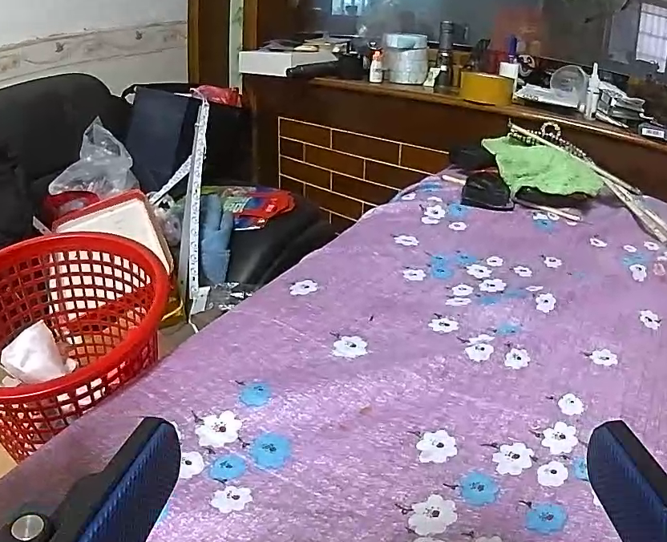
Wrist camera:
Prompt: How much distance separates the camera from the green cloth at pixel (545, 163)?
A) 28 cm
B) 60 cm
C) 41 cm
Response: B

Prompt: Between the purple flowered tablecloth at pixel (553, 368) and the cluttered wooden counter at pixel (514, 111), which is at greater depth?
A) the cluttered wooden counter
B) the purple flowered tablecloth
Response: A

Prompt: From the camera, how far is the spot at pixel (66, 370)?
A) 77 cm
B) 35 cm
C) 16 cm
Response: B

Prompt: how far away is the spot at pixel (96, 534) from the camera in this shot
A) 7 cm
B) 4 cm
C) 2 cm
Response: A

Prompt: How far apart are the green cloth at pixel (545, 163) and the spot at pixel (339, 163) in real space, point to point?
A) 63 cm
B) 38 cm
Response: A

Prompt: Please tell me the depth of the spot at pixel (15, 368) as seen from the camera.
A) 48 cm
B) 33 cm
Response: B

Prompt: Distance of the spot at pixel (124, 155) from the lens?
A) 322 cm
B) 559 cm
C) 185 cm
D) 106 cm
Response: D

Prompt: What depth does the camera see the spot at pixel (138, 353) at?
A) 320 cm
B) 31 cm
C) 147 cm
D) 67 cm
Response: B

